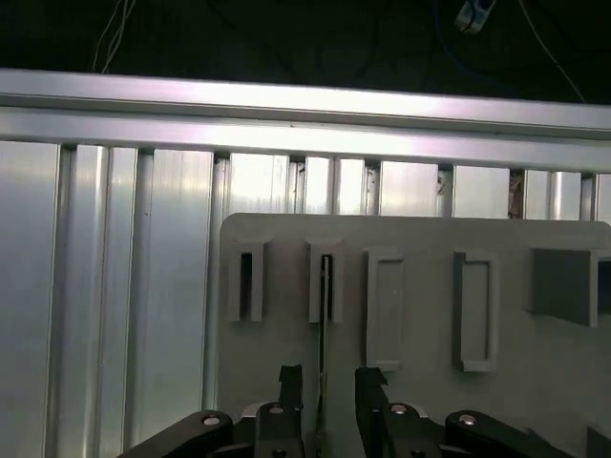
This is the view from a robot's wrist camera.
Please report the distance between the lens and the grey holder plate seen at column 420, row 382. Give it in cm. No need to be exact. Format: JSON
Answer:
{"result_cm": 19}
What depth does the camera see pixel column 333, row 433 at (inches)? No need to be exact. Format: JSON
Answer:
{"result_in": 7}
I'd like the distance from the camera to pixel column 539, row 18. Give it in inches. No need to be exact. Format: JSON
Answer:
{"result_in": 42}
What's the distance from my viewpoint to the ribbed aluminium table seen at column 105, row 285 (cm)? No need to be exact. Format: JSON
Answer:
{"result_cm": 20}
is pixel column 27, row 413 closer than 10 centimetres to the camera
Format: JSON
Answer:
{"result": false}
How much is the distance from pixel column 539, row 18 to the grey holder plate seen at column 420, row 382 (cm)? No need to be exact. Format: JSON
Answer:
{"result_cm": 127}
